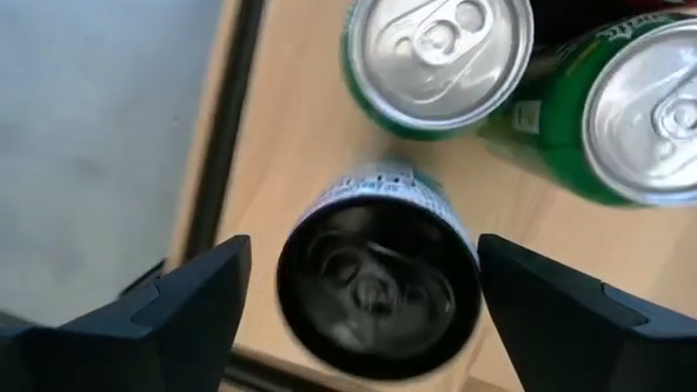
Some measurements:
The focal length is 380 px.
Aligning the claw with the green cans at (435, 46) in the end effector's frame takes 1.0 inches right and 2.2 inches up.
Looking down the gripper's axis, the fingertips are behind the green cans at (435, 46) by 1.1 inches.
